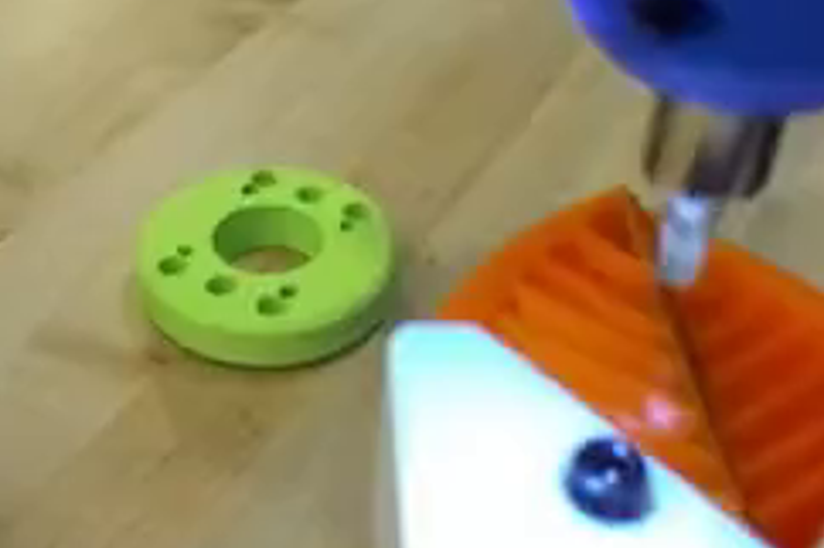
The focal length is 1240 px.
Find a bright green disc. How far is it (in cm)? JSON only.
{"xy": [253, 219], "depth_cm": 43.9}
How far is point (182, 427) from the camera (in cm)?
38.1
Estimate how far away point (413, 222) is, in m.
0.465
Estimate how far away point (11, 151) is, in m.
0.497
